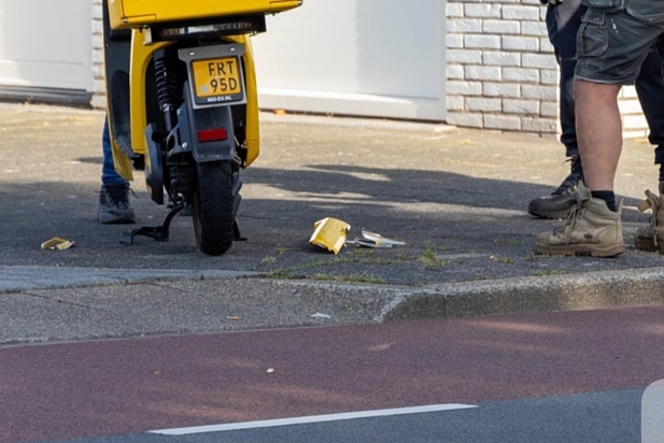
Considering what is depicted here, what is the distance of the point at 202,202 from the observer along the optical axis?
15008 mm

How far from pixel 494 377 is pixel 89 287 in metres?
2.47

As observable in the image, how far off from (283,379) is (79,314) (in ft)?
5.25

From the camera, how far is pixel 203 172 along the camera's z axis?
48.9ft

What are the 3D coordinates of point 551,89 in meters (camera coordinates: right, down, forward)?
(1.28, -0.77, 23.32)

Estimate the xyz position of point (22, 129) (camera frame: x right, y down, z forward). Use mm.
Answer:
(-1905, -566, 24577)

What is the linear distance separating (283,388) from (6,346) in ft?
4.27

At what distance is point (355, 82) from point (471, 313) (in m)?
11.2

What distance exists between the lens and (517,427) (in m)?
10.8

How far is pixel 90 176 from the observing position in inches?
813

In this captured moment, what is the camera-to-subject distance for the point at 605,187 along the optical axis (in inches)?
594

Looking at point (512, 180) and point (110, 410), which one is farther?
point (512, 180)

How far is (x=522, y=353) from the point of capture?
12785 millimetres

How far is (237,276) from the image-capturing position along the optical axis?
14.4 metres

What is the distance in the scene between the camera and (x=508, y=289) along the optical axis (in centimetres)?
1399

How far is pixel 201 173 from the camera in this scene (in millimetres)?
14882

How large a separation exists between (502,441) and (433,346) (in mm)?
2391

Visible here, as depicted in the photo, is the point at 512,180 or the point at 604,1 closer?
the point at 604,1

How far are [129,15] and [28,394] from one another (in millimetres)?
3170

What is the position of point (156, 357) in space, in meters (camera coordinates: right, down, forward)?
(-0.55, 0.43, 12.54)

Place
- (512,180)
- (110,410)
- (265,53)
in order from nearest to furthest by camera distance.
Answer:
(110,410) → (512,180) → (265,53)

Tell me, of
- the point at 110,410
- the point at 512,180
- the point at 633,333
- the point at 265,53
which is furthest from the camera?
the point at 265,53

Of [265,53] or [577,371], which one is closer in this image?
[577,371]
